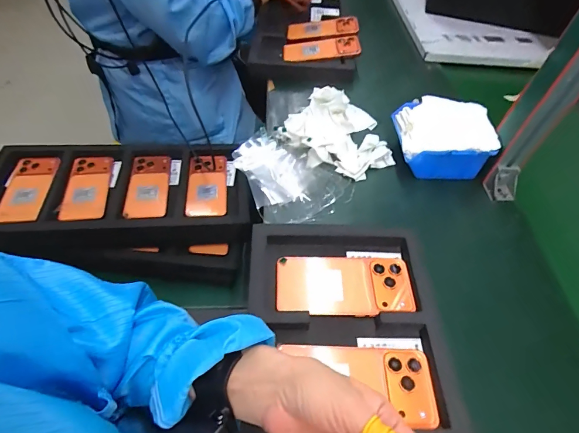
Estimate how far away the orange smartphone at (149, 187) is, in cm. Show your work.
Edge pixels: (150, 155), (143, 218)
True size parallel to the image plane ≈ 12.5 cm
Size in pixels = √((150 - 143)² + (218 - 155)²) = 63 px
Focal length ≈ 350 px
Distance = focal length · true size / size in pixels = 350 · 12.5 / 63 = 69.4 cm
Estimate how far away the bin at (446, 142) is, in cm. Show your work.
Edge pixels: (397, 135), (498, 136)
True size parallel to the image plane ≈ 16.5 cm
Size in pixels = √((498 - 397)² + (136 - 135)²) = 101 px
Distance = focal length · true size / size in pixels = 350 · 16.5 / 101 = 57.2 cm
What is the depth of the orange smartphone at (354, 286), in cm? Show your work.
Edge pixels: (275, 285), (412, 287)
True size parallel to the image plane ≈ 16.7 cm
Size in pixels = √((412 - 275)² + (287 - 285)²) = 137 px
Distance = focal length · true size / size in pixels = 350 · 16.7 / 137 = 42.7 cm
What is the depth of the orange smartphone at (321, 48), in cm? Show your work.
Edge pixels: (282, 53), (360, 45)
True size parallel to the image plane ≈ 17.1 cm
Size in pixels = √((360 - 282)² + (53 - 45)²) = 78 px
Distance = focal length · true size / size in pixels = 350 · 17.1 / 78 = 76.7 cm
